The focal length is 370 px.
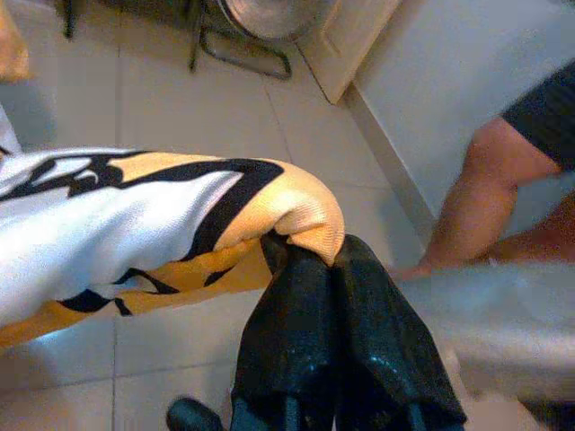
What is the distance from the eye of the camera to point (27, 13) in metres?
0.957

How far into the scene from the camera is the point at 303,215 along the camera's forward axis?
0.080 metres

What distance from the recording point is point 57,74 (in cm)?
89.1

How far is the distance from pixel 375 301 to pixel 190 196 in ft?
0.156

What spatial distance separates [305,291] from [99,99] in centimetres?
101.6

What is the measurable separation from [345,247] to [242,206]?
0.025 metres

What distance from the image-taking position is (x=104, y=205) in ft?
0.306

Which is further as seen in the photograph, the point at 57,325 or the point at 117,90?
the point at 117,90

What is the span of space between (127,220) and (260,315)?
4.4cm

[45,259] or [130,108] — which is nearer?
[45,259]

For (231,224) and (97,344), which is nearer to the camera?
(231,224)

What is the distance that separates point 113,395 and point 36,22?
95.1 centimetres

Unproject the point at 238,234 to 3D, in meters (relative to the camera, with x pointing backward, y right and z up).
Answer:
(-0.082, -0.012, -0.004)

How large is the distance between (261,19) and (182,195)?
3.805ft

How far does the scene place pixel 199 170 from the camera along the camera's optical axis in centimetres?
9.3

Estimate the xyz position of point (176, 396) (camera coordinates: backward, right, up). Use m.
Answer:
(-0.657, -0.205, -0.324)

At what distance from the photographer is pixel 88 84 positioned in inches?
36.05

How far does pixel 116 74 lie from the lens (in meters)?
0.981

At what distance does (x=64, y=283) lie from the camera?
97 millimetres

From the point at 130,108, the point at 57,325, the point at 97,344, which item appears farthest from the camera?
the point at 130,108

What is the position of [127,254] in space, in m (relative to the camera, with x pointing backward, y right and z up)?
(-0.093, -0.042, -0.010)

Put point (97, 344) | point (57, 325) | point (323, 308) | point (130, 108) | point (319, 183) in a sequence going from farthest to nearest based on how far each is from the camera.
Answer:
point (130, 108) → point (97, 344) → point (57, 325) → point (319, 183) → point (323, 308)

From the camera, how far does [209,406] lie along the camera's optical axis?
0.673m
